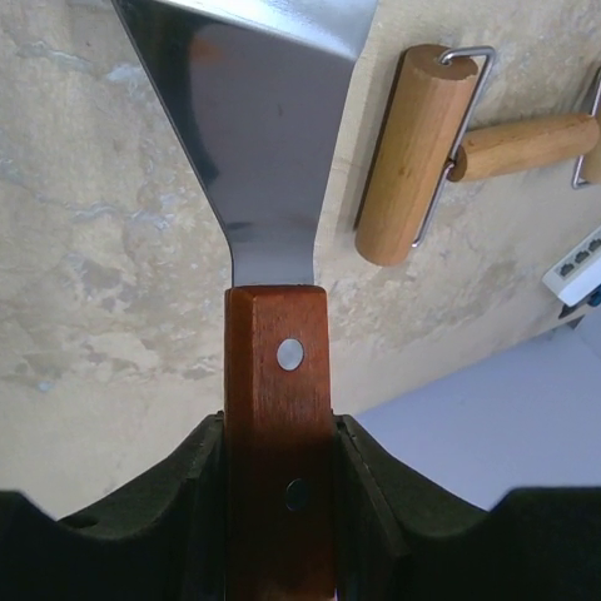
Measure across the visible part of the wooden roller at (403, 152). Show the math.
Physical size ≈ 3.1 cm
Opposite edges: (380, 145), (445, 167)
Apparent size = √((445 - 380)² + (167 - 145)²) = 69 px
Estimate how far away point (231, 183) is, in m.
0.129
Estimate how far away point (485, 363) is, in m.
0.671
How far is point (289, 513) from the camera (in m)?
0.109
